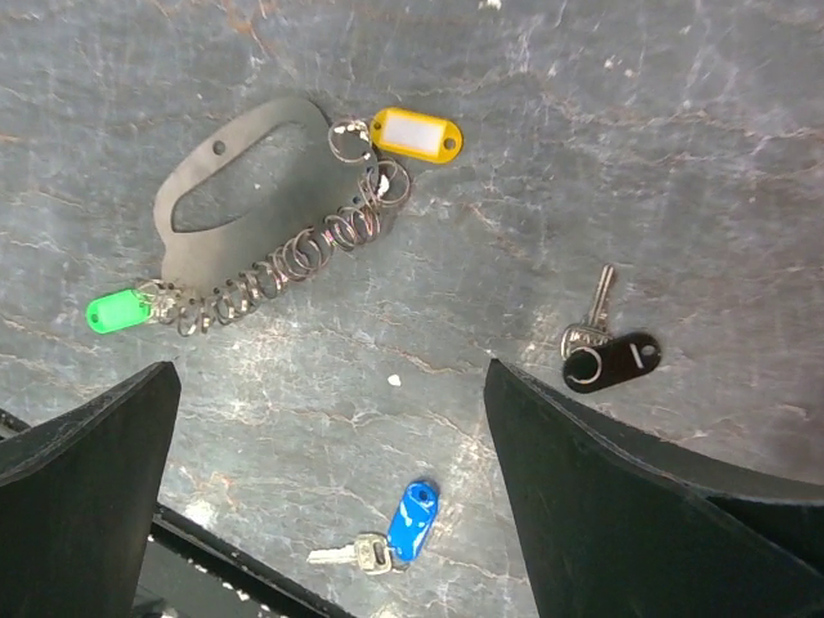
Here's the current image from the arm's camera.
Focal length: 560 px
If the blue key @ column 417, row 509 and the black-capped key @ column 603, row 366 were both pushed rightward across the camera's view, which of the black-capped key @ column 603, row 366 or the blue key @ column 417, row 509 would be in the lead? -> The black-capped key
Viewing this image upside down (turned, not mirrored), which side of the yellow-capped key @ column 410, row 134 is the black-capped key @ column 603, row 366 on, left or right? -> Left
